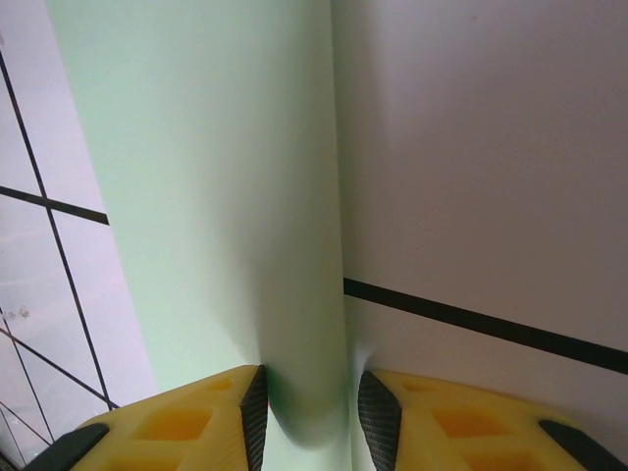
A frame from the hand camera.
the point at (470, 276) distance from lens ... 6.6 cm
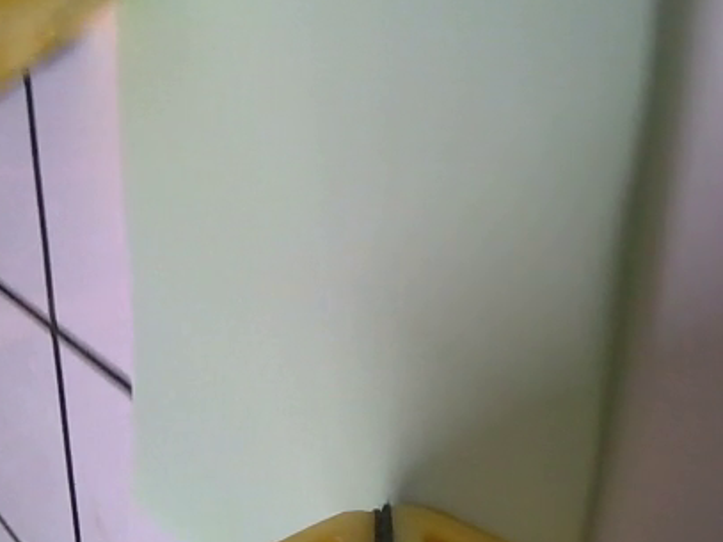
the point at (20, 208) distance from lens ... 17.0 cm
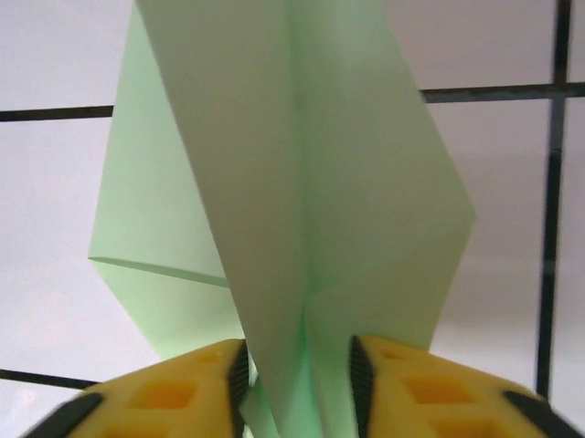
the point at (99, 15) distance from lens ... 12.3 cm
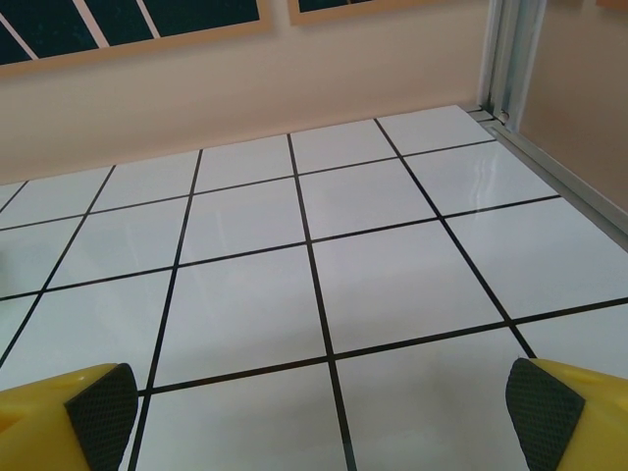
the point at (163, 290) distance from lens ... 26.8 cm
